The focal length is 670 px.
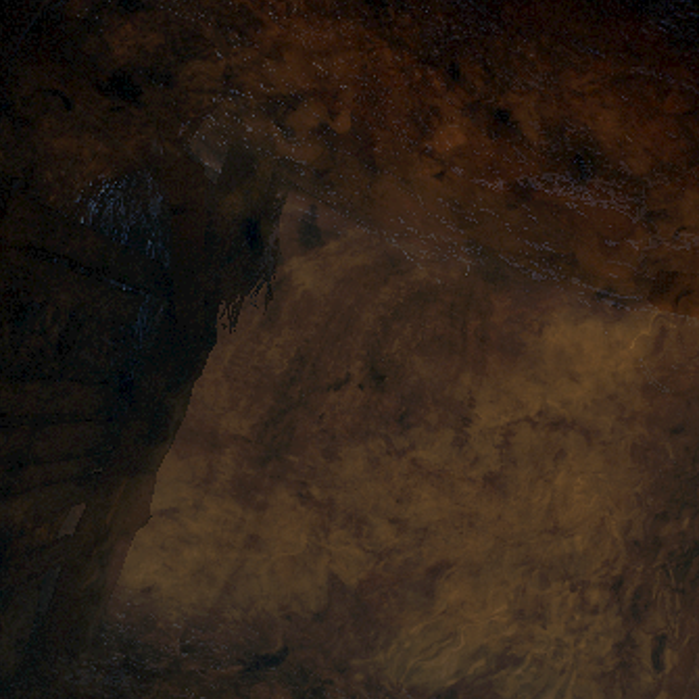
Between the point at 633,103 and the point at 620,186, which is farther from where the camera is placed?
the point at 620,186

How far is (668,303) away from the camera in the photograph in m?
3.54

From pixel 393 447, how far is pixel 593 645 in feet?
10.7

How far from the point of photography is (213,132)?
5.74 m

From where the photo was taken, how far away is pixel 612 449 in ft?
22.9

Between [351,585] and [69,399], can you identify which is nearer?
[69,399]

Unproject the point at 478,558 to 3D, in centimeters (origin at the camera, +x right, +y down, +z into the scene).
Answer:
(149, 239, 739)

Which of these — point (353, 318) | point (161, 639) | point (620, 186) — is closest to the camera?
point (620, 186)

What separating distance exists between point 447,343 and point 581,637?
3.72 m

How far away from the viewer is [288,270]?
7855mm

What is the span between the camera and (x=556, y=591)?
7359 mm

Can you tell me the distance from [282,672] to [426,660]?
1712 mm

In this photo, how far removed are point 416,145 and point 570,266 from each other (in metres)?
1.71

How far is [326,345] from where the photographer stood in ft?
25.5

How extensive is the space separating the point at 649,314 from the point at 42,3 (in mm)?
4909

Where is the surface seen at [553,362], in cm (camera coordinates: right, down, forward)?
(228, 14, 719)

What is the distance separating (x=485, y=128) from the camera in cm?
342

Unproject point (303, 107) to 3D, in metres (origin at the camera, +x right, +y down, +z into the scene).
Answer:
(-0.26, -1.45, 4.20)

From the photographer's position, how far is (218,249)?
563cm

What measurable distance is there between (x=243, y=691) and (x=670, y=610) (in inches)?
185

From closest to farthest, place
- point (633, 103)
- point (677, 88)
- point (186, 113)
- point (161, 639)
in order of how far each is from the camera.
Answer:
1. point (677, 88)
2. point (633, 103)
3. point (186, 113)
4. point (161, 639)

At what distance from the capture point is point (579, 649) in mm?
7266

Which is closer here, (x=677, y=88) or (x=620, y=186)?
(x=677, y=88)
